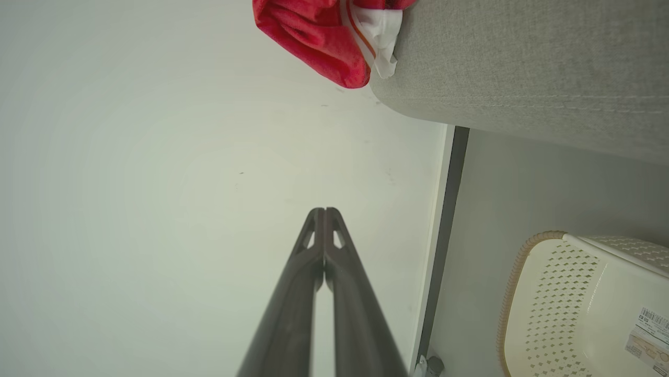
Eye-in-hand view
> What's the depth of the clothing at (324, 36) in this frame? In cm, please.
22.7 cm.
> What's the depth of the spot at (574, 198) in this frame? In cm, please.
41.7 cm.
> What's the depth of the spot at (337, 55) in this frame? In cm, please.
24.8 cm.
> What's the depth of the spot at (200, 165) in this frame? In cm, please.
60.5 cm.
> What's the depth of the spot at (120, 129) in this frame? In cm, please.
54.2 cm.
> What's the depth of the spot at (424, 258) in this frame? In cm, please.
81.2 cm.
> Using depth, how far is the spot at (120, 129) from the clothing at (324, 36)? In cm, please.
Approximately 56.7 cm.
